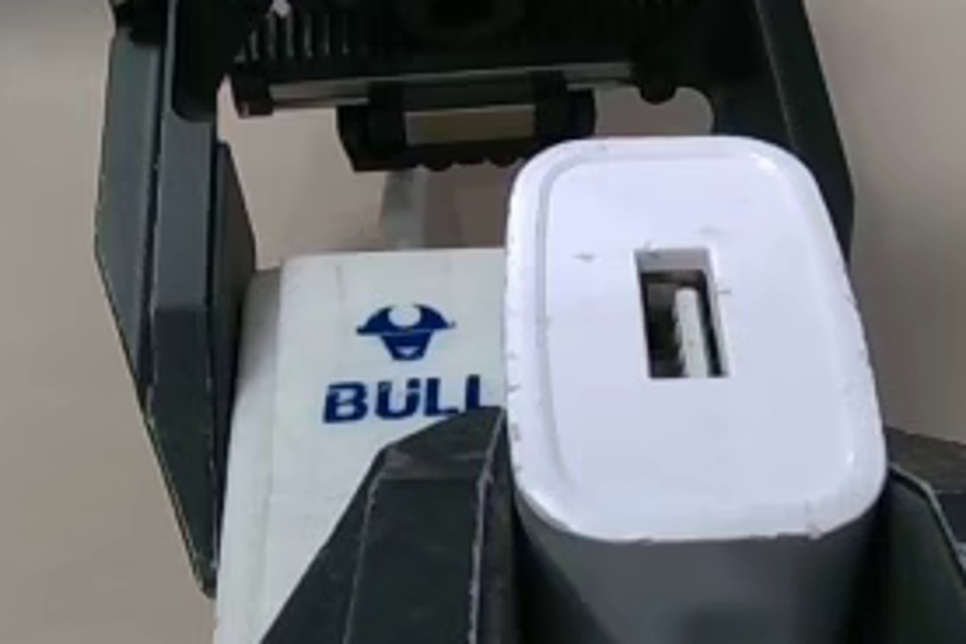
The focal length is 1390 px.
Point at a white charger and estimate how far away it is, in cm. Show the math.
Position in the image: (694, 418)
Edges: (523, 523), (873, 502)
Size in pixels = sqrt((873 - 523)^2 + (523 - 502)^2) = 351 px
Physical size ≈ 2.1 cm
Distance from the camera = focal length * physical size / size in pixels = 1390 * 2.1 / 351 = 8.3 cm
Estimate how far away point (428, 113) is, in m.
0.191
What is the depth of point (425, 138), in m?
0.195
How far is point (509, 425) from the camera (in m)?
0.087
